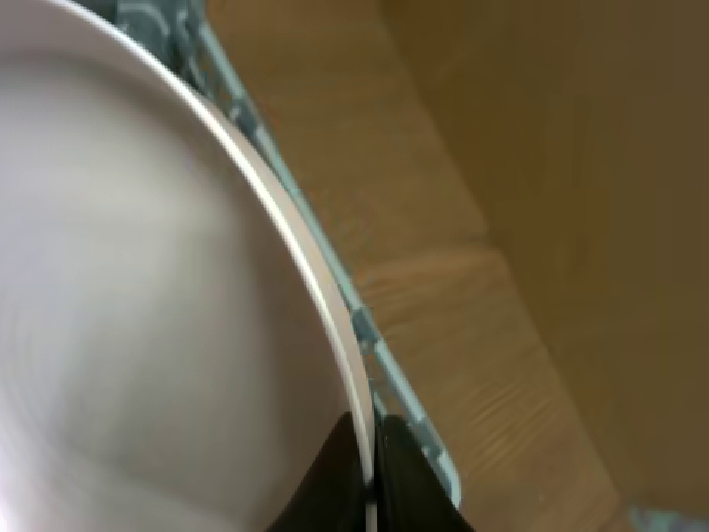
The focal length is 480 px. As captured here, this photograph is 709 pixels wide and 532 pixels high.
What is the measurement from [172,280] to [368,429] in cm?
7.1

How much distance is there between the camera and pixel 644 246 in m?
0.470

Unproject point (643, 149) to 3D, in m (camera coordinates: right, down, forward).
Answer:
(0.279, -0.112, 0.449)

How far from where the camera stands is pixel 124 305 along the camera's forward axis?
0.130 meters

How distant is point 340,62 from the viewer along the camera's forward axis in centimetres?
58.3

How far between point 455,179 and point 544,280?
6.60 inches

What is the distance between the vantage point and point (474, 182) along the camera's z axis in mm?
610

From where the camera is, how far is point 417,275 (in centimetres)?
52.8

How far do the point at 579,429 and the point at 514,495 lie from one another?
13.9 cm

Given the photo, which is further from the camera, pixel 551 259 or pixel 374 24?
pixel 374 24

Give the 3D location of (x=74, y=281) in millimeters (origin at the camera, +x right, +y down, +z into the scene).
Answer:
(-77, 4, 133)

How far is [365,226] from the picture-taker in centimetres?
51.6

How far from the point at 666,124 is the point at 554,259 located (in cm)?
18.2

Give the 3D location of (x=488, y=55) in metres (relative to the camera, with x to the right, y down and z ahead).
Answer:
(0.155, -0.244, 0.547)

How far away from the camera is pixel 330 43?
1.921ft

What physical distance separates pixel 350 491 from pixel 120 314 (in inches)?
3.66

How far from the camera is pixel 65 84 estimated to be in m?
0.118

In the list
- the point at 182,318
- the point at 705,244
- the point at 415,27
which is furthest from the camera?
the point at 415,27

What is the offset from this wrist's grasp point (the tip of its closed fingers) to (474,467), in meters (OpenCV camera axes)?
(0.119, 0.168, 0.383)

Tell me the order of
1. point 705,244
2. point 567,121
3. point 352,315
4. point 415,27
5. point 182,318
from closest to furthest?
point 182,318, point 352,315, point 705,244, point 567,121, point 415,27

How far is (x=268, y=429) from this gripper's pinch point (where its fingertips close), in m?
0.037

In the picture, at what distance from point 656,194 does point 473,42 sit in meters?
0.269

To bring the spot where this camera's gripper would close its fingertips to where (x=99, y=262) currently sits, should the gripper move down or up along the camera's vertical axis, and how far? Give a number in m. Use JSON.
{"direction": "up", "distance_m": 0.035}

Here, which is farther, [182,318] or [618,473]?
[618,473]

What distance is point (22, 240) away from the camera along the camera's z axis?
135mm

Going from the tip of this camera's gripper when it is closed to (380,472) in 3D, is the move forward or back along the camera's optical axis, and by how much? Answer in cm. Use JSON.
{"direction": "back", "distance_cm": 2.2}
